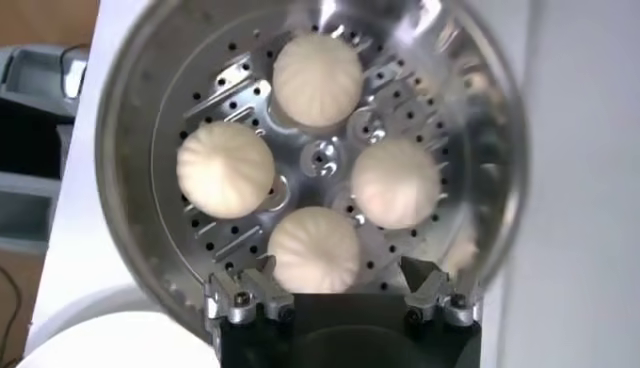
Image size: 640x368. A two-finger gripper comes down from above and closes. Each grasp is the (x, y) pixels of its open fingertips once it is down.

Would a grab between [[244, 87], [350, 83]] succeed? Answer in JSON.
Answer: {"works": false, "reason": "finger_hits_object"}

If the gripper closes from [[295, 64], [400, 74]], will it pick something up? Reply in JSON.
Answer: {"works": false, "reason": "finger_hits_object"}

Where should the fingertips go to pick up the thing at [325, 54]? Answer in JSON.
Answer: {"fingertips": [[263, 73], [368, 96]]}

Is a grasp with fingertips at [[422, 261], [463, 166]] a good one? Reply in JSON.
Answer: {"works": false, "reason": "misses"}

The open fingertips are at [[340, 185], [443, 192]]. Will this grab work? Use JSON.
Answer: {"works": true}

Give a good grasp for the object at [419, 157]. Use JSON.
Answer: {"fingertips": [[383, 131], [401, 236]]}

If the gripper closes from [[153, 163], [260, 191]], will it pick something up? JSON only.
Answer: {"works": false, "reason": "blocked"}

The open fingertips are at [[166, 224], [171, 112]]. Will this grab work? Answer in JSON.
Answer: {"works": false, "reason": "misses"}

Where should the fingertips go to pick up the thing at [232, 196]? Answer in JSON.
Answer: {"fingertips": [[204, 222], [253, 120]]}

